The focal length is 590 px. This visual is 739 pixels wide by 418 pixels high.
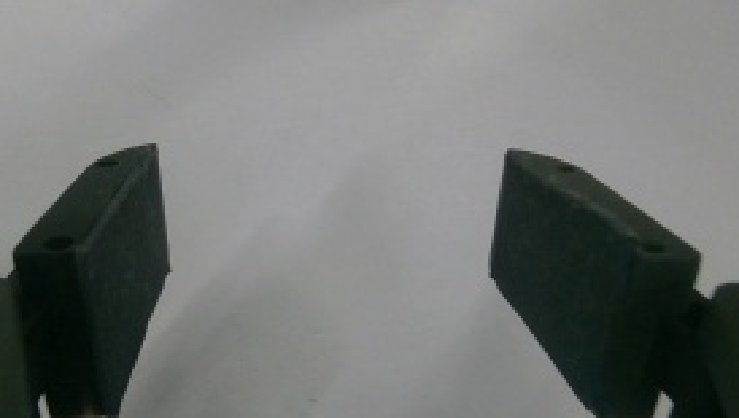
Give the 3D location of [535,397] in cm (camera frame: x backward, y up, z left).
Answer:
(-13.3, -4.1, -3.6)

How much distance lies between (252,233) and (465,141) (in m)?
0.065

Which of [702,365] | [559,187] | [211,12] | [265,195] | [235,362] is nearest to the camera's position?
[702,365]

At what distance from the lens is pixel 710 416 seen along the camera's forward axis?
2.74 inches

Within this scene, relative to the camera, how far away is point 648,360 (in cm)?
8.3

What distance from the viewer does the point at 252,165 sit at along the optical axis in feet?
0.487

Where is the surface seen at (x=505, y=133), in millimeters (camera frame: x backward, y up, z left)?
(-171, 21, -37)

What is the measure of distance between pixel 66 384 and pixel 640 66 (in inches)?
7.39

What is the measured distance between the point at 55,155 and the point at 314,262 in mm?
71

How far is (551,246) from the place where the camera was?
3.75 inches

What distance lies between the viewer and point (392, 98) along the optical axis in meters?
0.169

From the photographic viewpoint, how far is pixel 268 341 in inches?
4.99

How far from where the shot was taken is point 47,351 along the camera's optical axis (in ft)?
0.228

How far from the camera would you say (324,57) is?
0.172 metres

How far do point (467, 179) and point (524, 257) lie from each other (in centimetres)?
5.9

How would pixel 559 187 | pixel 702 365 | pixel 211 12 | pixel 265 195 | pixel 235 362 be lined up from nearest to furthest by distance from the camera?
pixel 702 365 → pixel 559 187 → pixel 235 362 → pixel 265 195 → pixel 211 12

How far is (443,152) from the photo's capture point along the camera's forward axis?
0.163m

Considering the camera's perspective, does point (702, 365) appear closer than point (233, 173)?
Yes

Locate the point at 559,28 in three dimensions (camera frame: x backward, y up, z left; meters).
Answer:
(-0.197, 0.058, -0.060)

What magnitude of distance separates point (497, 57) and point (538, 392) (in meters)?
0.101

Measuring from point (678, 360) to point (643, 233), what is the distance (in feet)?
0.054

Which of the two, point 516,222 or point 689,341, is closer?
point 689,341
